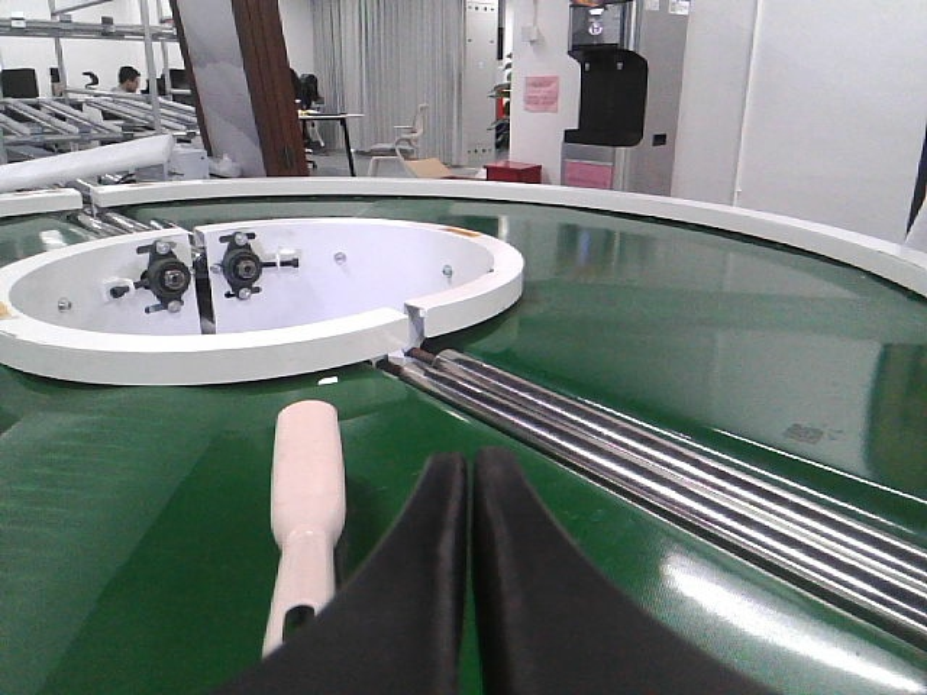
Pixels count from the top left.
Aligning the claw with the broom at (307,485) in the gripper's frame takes 8.0 centimeters left and 14.0 centimeters down.
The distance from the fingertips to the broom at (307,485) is 26.9 centimeters.
